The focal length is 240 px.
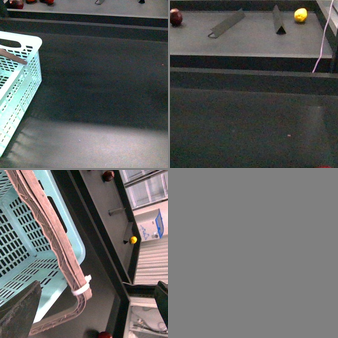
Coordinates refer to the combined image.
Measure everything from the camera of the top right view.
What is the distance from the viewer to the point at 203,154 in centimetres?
59.5

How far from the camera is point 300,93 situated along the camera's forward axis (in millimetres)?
812

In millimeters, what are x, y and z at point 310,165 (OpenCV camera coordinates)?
(133, 192, 574)

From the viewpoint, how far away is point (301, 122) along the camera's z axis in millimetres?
701

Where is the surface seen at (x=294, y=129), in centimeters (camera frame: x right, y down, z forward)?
(11.1, 12.7, 67.7)

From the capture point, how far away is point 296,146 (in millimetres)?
626

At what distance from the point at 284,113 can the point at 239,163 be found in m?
0.22

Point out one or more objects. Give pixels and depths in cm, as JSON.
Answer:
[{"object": "lemon", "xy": [301, 14], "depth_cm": 134.9}]

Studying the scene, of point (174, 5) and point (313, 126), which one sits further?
point (174, 5)

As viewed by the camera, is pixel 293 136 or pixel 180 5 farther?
pixel 180 5

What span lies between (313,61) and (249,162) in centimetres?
45.4

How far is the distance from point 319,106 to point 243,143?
0.28 metres

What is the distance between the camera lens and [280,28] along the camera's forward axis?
1.24 meters

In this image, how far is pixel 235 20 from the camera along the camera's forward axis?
137.8 centimetres

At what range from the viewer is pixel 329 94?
2.651 feet

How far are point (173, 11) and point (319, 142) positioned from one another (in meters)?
1.07

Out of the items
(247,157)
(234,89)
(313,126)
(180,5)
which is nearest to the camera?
(247,157)

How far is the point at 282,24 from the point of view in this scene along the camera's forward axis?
1.29m
